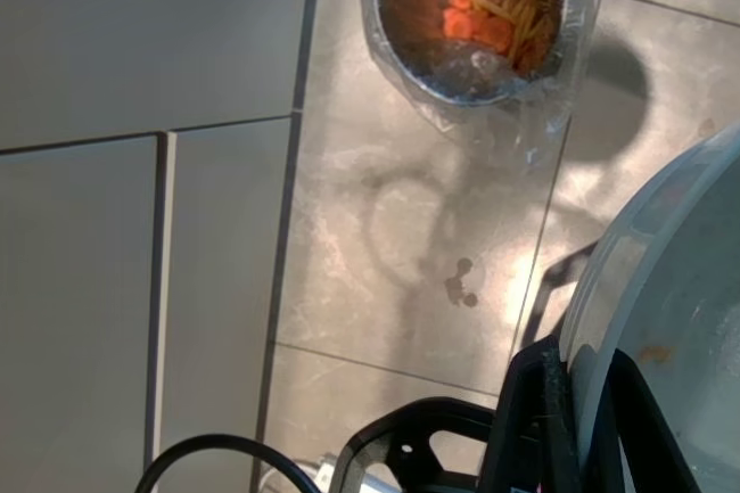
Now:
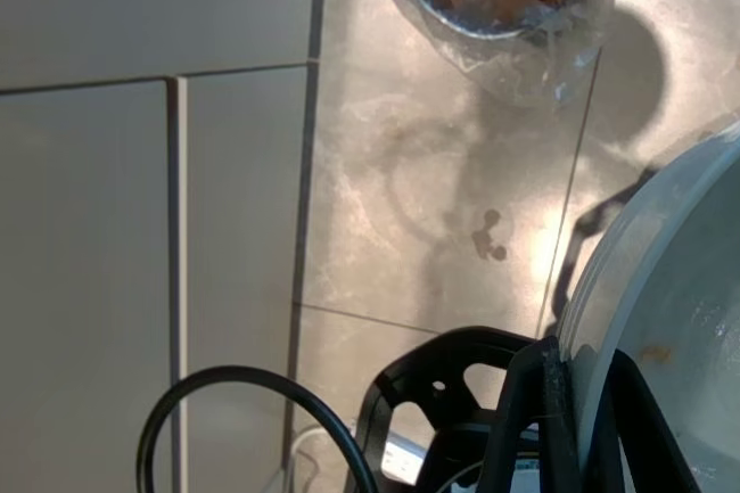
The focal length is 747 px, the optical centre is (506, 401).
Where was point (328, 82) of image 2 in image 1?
[310, 132]
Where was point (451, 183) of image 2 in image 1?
[426, 232]
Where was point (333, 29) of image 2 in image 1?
[317, 82]
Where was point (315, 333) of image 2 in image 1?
[288, 370]
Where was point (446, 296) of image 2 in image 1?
[418, 339]
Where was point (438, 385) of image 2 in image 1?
[406, 448]
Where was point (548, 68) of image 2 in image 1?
[520, 134]
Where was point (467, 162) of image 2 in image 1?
[442, 212]
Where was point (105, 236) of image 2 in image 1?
[91, 281]
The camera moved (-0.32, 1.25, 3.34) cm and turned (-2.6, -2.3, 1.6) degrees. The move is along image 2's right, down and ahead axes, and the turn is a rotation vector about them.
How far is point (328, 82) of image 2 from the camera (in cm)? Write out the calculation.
Match in image 1: (310, 132)
Lens distortion: small
With the camera's turn undone = (310, 132) rotated by (2.6, 2.3, -1.6) degrees = (331, 101)
Parallax in y = 101 − 82 = 19 px
Pixels from centre = 101 − 401 = -300 px
Depth = (focal length × move down − pixels from centre × move ahead) / parallax = (747 × 1.25 − (-300) × 3.34) / 19 = (933.75 − (-1002)) / 19 = 1935.75 / 19 = 101.9 cm
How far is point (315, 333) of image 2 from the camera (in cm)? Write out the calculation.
Match in image 1: (288, 370)
Lens distortion: small
With the camera's turn undone = (288, 370) rotated by (2.6, 2.3, -1.6) degrees = (318, 342)
Parallax in y = 342 − 333 = 9 px, too small to triangulate
Depth ≈ 117.7 cm
